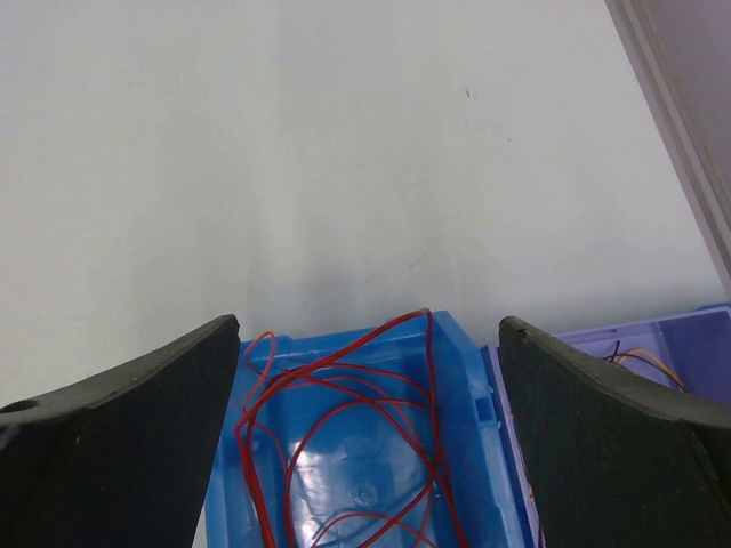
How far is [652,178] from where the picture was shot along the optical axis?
40.6 cm

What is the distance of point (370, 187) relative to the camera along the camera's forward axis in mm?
396

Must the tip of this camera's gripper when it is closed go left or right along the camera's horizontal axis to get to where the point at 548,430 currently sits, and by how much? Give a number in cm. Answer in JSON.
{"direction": "right", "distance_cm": 4.4}

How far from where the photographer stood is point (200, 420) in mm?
116

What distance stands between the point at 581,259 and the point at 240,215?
29.6 centimetres

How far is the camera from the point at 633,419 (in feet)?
0.241

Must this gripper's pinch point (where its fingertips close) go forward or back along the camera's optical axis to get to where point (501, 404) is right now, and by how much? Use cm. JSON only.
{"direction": "forward", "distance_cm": 11.5}

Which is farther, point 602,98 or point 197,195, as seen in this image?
point 602,98

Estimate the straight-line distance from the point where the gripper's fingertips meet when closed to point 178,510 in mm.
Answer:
74

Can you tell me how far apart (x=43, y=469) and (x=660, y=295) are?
0.424 m

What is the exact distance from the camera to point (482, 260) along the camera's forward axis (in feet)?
1.238

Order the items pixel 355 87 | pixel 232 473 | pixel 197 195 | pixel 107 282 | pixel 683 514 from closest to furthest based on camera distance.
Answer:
1. pixel 683 514
2. pixel 232 473
3. pixel 107 282
4. pixel 197 195
5. pixel 355 87

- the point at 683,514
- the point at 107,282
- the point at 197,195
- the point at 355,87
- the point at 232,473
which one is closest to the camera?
the point at 683,514

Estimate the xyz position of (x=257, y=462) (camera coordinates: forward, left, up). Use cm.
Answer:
(27.2, 6.9, -11.4)

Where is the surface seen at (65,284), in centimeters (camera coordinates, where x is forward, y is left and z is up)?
(36.4, 25.2, -0.6)

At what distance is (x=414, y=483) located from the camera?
0.320 m

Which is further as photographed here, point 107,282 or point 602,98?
point 602,98

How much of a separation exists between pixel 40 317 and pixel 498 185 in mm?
400

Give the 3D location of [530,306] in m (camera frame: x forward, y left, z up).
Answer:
(0.366, -0.131, -0.024)

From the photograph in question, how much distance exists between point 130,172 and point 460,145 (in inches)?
11.81

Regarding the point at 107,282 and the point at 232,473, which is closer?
the point at 232,473

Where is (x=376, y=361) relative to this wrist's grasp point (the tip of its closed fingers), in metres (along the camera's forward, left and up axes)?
(0.189, -0.005, -0.047)

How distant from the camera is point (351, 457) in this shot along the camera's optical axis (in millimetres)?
325

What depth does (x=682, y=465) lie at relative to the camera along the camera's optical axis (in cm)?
6.2

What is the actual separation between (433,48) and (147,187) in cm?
30.6

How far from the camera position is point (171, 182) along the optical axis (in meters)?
0.395

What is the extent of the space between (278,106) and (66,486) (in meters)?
0.406
